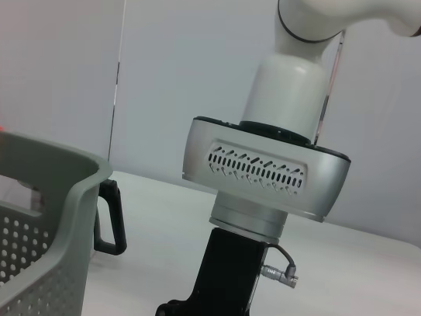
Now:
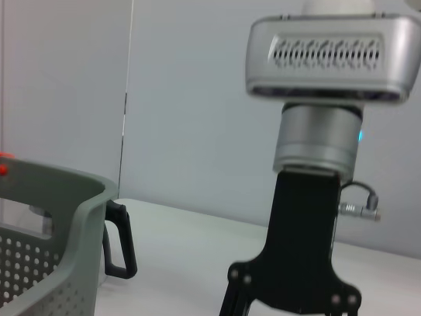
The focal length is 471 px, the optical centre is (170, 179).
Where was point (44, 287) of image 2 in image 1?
[35, 272]
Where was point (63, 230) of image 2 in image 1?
[53, 208]
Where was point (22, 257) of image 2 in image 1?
[10, 233]
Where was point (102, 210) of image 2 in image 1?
[96, 192]
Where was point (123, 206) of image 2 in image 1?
[114, 182]
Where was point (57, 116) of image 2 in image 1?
[48, 84]
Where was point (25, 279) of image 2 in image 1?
[13, 256]
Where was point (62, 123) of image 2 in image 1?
[52, 91]
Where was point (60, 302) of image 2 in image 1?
[50, 286]
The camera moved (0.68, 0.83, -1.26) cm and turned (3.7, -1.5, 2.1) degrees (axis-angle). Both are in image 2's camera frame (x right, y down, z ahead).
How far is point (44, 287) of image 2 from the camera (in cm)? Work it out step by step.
In image 1: (35, 272)
Lens distortion: small
With the camera's turn undone = (35, 272) rotated by (-3.7, 1.5, -2.1) degrees = (50, 308)
Shift in y = 308 - 287 = 21 px
Pixels from centre = 308 - 179 = 129 px
Depth = (focal length * move down - pixels from centre * move ahead) / shift = (471 * 0.83 - 129 * (-1.26)) / 21 = (390.93 - (-162.54)) / 21 = 553.47 / 21 = 26.4 cm
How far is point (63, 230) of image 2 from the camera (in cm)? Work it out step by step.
In image 1: (53, 208)
Lens distortion: small
With the camera's turn undone = (53, 208) rotated by (-3.7, 1.5, -2.1) degrees = (67, 242)
Shift in y = 242 - 230 = 12 px
Pixels from centre = 242 - 179 = 63 px
Depth = (focal length * move down - pixels from centre * move ahead) / shift = (471 * 0.83 - 63 * (-1.26)) / 12 = (390.93 - (-79.38)) / 12 = 470.31 / 12 = 39.2 cm
